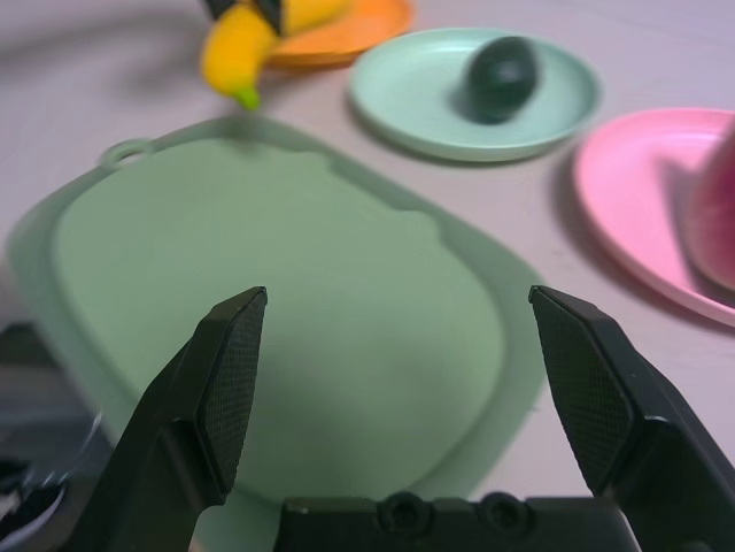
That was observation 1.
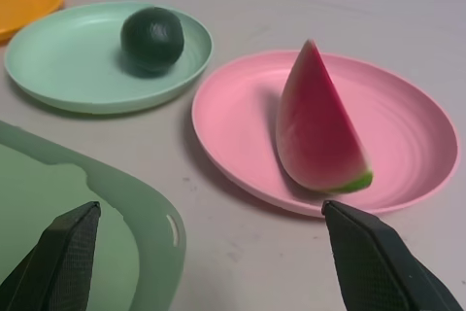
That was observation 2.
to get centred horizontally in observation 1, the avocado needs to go left.
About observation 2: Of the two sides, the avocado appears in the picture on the left.
